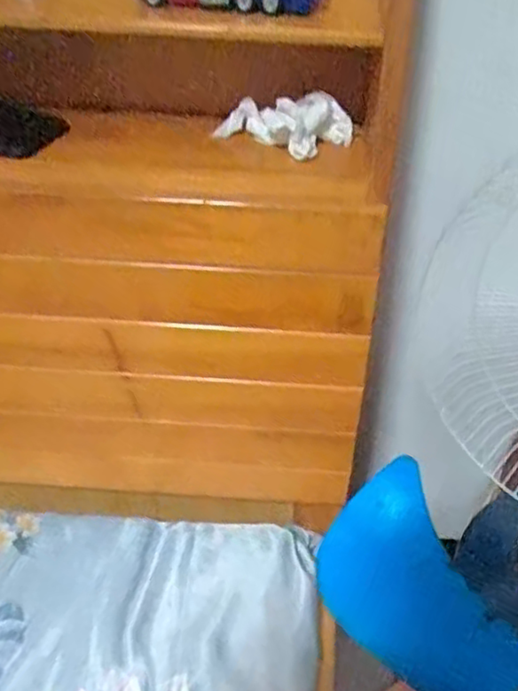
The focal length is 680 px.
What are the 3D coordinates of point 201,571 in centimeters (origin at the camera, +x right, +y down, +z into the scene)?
(-6.3, 25.0, 74.0)

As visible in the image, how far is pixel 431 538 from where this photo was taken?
336 mm

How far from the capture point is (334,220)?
565mm

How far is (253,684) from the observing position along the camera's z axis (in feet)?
2.156

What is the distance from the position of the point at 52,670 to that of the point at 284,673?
23.0cm

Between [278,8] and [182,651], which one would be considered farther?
[182,651]

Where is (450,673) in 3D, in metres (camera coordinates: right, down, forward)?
(0.091, 0.156, 0.314)

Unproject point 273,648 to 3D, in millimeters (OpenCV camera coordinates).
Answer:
(15, 314, 687)

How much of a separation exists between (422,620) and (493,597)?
0.352m

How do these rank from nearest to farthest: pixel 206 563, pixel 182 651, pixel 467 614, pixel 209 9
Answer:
1. pixel 467 614
2. pixel 209 9
3. pixel 182 651
4. pixel 206 563

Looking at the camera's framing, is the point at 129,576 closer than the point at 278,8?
No

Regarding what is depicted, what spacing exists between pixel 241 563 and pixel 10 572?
258mm

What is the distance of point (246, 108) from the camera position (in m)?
0.620

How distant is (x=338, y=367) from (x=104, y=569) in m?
0.354

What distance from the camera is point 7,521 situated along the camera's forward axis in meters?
0.798

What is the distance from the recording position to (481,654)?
31.5 centimetres

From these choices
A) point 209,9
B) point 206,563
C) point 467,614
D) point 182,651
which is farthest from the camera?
point 206,563

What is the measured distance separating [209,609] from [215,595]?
1.7cm

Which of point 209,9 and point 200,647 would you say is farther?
point 200,647

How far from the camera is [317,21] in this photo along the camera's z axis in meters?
0.573

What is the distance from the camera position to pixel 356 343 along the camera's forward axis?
61.7 centimetres

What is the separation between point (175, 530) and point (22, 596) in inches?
6.96

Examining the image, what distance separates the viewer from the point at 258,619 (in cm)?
70.7
